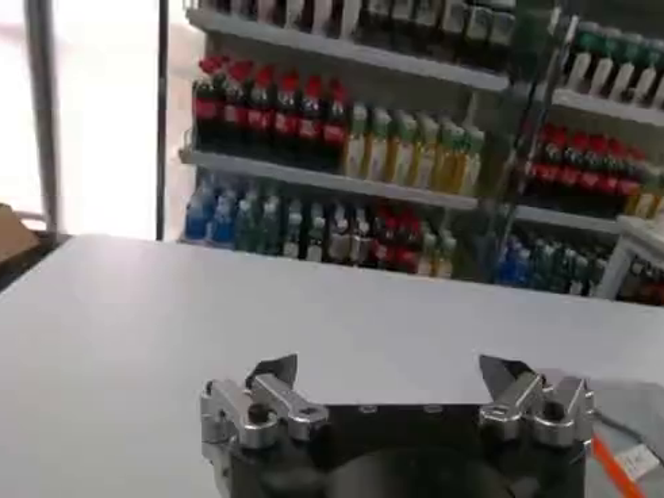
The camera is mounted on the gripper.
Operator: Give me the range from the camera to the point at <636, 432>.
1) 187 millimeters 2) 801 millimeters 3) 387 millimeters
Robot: 3
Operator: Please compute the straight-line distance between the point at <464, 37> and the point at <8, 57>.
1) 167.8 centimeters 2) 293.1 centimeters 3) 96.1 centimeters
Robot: 1
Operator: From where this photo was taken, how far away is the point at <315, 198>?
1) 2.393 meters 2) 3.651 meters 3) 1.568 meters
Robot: 3
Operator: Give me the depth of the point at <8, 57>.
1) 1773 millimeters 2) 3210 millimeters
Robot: 1
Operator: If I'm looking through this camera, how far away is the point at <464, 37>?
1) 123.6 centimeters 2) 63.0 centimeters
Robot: 1
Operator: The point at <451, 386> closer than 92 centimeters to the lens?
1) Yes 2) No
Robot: 1
